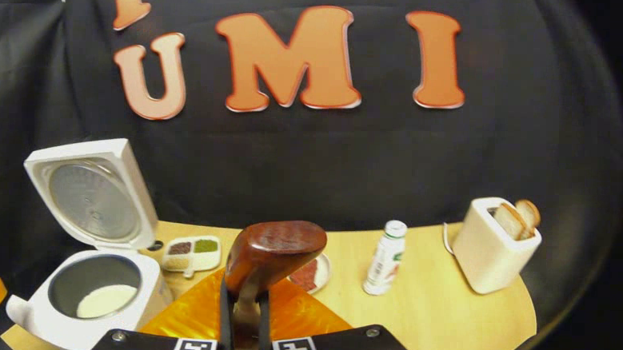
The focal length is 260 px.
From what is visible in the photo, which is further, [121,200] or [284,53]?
[284,53]

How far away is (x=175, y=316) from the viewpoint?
0.081m

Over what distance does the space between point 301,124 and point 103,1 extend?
2.993ft

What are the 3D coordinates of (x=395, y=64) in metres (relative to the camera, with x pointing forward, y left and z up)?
(0.602, -0.242, 0.318)

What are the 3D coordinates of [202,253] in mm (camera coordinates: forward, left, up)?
(595, 269, -239)

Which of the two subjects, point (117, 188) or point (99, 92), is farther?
point (99, 92)

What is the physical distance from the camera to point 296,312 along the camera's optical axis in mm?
100

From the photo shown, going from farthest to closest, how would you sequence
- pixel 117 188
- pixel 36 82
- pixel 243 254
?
pixel 36 82
pixel 117 188
pixel 243 254

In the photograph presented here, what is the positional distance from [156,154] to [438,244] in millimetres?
947

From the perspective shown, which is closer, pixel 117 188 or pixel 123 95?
pixel 117 188

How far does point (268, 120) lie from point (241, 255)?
638 millimetres

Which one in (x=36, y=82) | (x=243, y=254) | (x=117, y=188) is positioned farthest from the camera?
(x=36, y=82)

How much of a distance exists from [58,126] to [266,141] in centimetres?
92.6

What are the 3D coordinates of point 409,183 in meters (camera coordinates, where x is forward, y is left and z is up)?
(0.741, -0.299, -0.032)

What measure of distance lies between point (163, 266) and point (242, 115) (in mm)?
513

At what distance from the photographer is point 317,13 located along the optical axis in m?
0.537

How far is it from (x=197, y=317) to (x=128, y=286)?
44.8 centimetres

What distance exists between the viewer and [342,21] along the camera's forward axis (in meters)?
0.549

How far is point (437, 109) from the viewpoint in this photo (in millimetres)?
647

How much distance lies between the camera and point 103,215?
313mm

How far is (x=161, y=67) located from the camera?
621 millimetres

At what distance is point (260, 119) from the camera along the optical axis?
0.683 metres

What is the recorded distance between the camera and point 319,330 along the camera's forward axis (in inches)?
3.42
